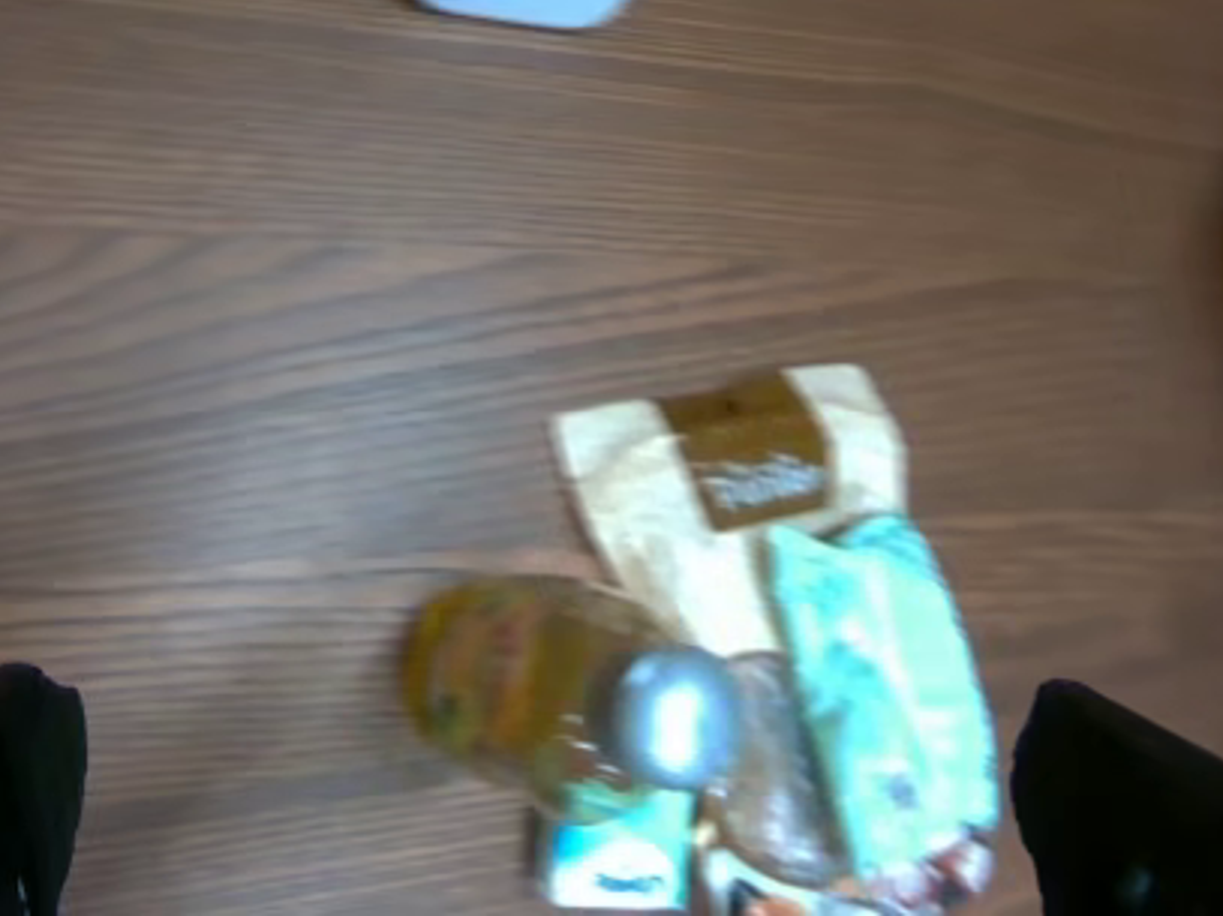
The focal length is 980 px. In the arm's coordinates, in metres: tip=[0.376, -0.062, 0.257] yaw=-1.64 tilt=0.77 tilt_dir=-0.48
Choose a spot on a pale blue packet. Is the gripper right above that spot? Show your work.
Pale blue packet: at (866, 611)
Where the gripper would land: (259, 638)
Gap right in the picture: about 0.217 m
Gap up in the picture: about 0.010 m
Picture right, in the arm's axes = (cos(yaw), sin(yaw)) = (cos(-1.64), sin(-1.64)) = (-0.069, -0.998)
Picture up, in the arm's axes = (-sin(yaw), cos(yaw)) = (0.998, -0.069)
Move = gap right * picture right + gap up * picture up = 0.217 * (-0.069, -0.998) + 0.010 * (0.998, -0.069) = (-0.005, -0.217) m
Goal = tip + move = (0.376, -0.062) + (-0.005, -0.217) = (0.371, -0.279) m
Length of the move = sqrt((-0.005)^2 + (-0.217)^2) = 0.217 m
Lined up (within 0.02 m)? 0.217 >= 0.02, so no
